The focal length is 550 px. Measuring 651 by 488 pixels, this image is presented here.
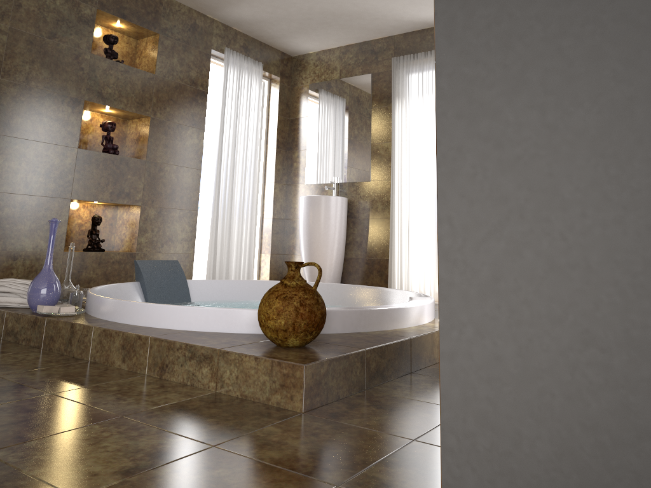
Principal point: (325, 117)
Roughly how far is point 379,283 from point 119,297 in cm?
259

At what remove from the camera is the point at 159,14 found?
15.2 ft

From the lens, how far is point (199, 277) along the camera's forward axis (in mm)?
5758

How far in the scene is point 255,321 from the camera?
2.05 metres

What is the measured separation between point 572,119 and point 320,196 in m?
4.40

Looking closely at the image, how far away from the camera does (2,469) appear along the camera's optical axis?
3.54ft

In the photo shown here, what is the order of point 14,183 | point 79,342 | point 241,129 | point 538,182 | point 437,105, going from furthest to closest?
point 241,129
point 14,183
point 79,342
point 437,105
point 538,182

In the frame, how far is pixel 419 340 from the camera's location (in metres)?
2.12

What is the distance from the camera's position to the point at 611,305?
0.61m

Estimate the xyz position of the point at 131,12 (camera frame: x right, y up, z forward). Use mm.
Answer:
(-1552, 845, 4405)

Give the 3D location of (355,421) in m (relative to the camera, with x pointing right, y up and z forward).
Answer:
(0.08, -0.80, 1.44)

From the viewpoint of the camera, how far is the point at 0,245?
3408 millimetres

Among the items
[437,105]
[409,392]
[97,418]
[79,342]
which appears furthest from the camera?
[79,342]

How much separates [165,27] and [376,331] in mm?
3348

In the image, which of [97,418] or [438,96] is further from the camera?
[97,418]

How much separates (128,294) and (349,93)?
308 cm

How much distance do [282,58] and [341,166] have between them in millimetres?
1390

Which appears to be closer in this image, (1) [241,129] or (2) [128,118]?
(2) [128,118]

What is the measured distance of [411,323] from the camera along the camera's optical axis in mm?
2356

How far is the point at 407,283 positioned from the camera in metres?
4.74

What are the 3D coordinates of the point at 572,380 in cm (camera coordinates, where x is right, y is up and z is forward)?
(28, -30, 62)

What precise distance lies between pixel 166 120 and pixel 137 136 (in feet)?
0.88

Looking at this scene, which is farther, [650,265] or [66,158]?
[66,158]
